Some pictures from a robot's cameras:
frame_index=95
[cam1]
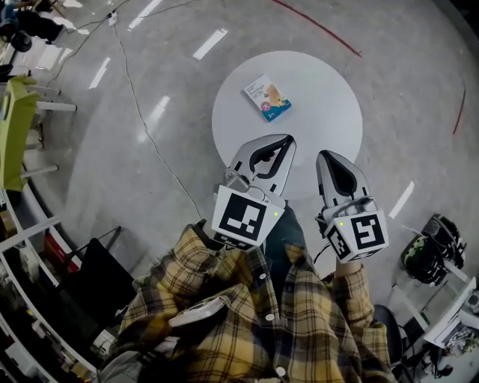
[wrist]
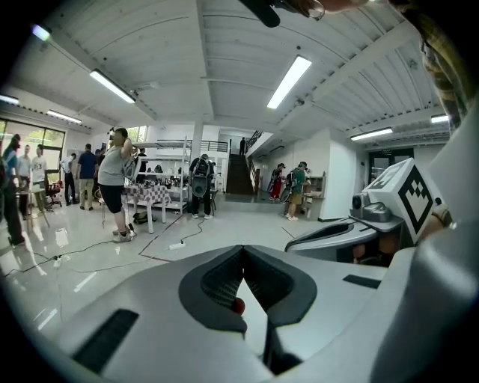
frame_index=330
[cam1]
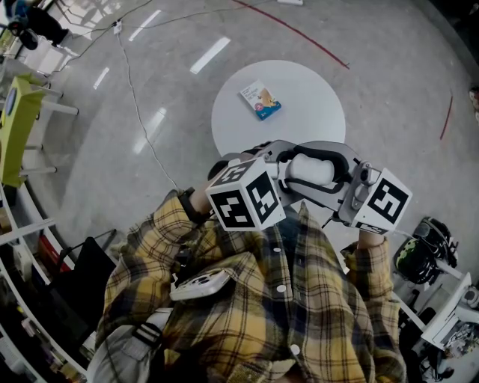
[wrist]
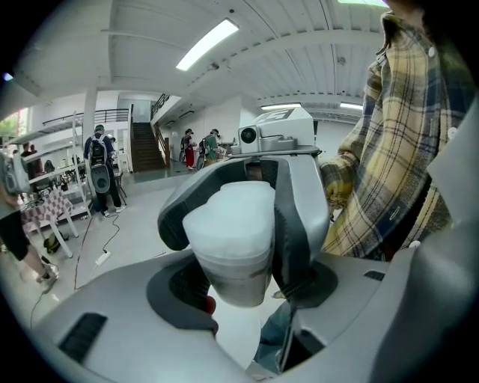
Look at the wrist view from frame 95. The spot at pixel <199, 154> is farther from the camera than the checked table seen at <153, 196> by 1.40 metres.
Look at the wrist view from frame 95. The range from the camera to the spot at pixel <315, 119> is 2.43 metres.
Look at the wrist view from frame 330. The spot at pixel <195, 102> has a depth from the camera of 3.44 metres.
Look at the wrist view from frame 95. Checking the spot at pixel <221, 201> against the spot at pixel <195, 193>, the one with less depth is the spot at pixel <195, 193>.
